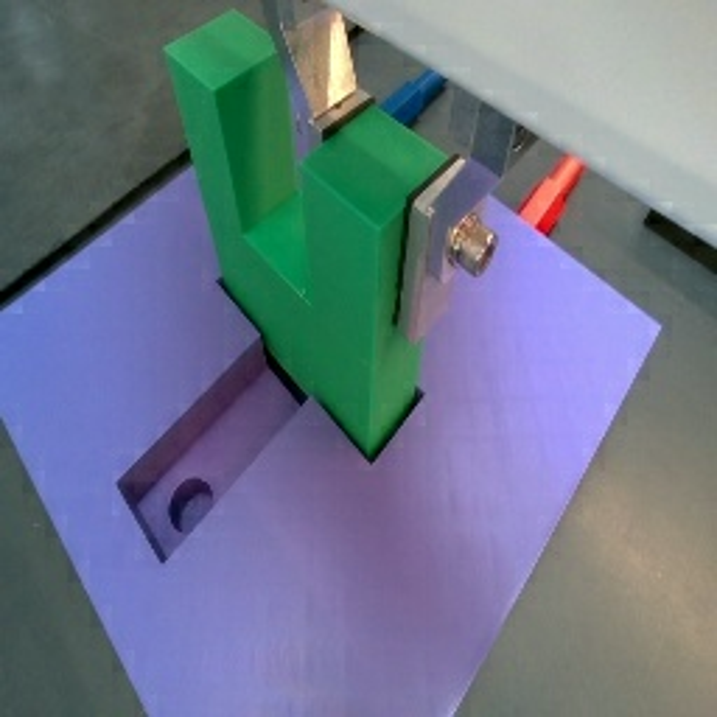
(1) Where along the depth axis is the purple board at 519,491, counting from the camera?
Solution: That's 170 mm.
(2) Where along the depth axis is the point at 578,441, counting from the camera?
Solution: That's 178 mm.
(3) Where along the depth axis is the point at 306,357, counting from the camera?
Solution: That's 180 mm.
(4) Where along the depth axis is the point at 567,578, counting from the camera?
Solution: That's 207 mm.
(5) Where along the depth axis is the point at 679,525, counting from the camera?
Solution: That's 217 mm.
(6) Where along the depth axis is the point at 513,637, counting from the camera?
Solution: That's 197 mm.
